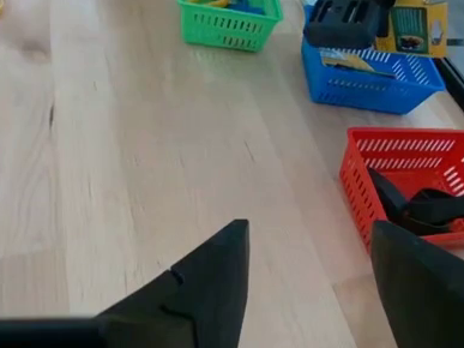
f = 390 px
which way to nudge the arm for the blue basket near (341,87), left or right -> right
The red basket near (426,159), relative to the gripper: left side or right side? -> right
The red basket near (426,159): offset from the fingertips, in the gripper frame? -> right by 14.3 cm, down by 7.7 cm and forward by 29.2 cm
